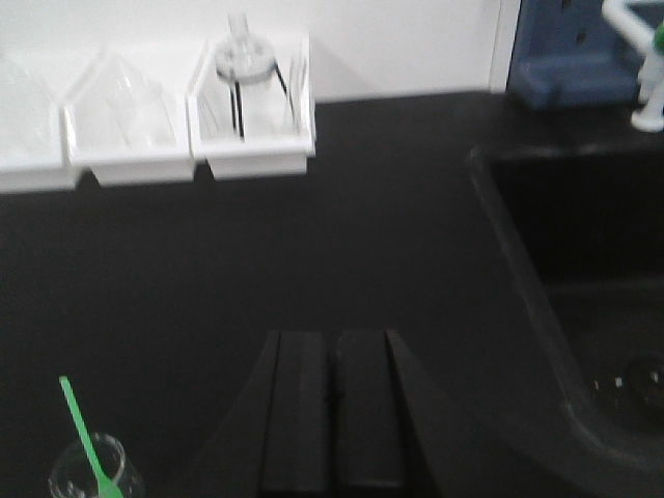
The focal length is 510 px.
Question: What's the straight distance from the point at [607, 293] over to the green spoon at [84, 436]? I need it in centimetres.
Answer: Approx. 76.6 centimetres.

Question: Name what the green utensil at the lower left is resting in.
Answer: A clear cup-like container

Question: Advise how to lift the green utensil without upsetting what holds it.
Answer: Grip the handle and lift slowly

Question: Is the point at [76, 324] nearer the camera than the green spoon at [84, 436] is? Yes or no?
Answer: No.

Question: So how far away from us is the point at [182, 298] in this picture? I need it in centimetres.
Answer: Approx. 54.7 centimetres.

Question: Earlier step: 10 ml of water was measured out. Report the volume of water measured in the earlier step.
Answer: 10 ml

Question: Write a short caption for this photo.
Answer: A gripper above a black worktop

